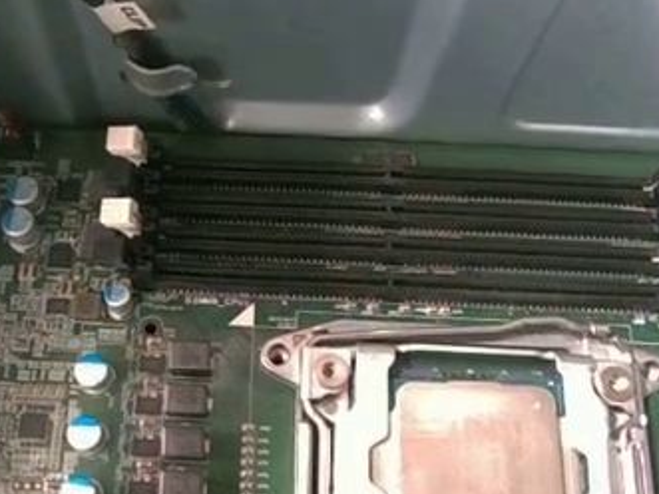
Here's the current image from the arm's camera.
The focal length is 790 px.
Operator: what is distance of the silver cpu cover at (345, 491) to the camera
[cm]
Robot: 18
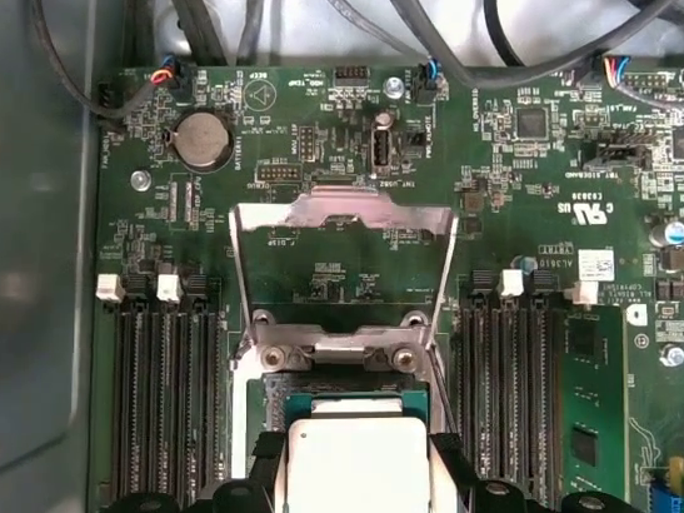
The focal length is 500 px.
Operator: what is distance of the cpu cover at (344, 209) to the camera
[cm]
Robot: 18
